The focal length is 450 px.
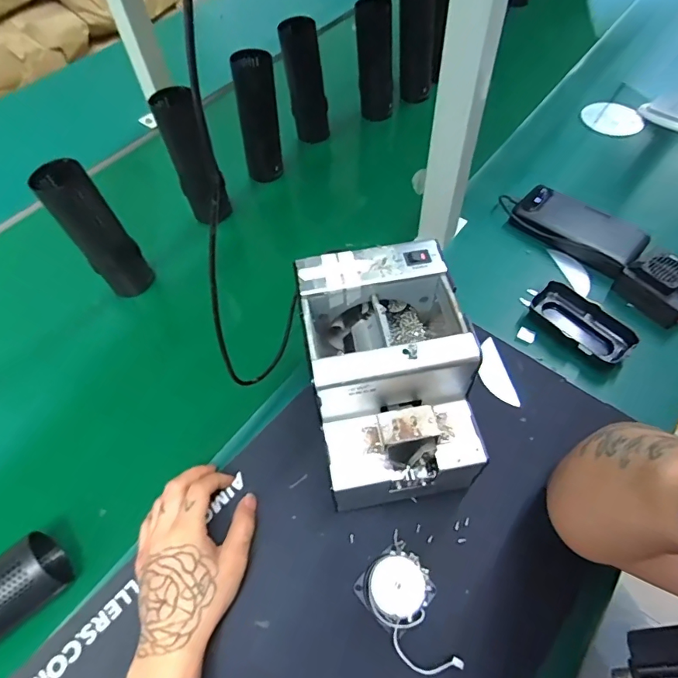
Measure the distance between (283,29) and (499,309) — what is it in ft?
1.61

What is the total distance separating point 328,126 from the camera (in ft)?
2.50

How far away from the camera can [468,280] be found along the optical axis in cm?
55.1

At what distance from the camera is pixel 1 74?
4.753 feet

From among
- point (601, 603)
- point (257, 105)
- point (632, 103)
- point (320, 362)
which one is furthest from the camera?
point (632, 103)

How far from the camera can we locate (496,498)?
0.41m

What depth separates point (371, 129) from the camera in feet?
2.61

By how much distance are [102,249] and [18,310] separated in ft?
0.61

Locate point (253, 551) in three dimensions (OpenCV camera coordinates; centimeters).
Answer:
(-7.5, 18.5, 39.0)

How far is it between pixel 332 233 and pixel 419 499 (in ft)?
1.79

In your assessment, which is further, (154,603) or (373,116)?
(373,116)

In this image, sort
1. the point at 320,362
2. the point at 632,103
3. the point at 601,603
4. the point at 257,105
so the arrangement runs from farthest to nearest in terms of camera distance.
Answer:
the point at 632,103
the point at 257,105
the point at 601,603
the point at 320,362

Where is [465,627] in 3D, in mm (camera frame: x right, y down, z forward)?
(99, 226, 351)

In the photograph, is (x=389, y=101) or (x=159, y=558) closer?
(x=159, y=558)

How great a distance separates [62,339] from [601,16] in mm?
1034

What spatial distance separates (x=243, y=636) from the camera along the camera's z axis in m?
0.36

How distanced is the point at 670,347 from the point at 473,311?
0.23m

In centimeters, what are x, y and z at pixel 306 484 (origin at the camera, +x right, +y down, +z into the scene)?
(-3.0, 13.7, 42.1)

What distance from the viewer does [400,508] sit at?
406 millimetres

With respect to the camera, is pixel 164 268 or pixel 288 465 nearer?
pixel 288 465

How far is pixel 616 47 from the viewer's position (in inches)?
30.51

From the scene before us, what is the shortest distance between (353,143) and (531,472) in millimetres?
624

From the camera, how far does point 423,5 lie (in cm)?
70.9
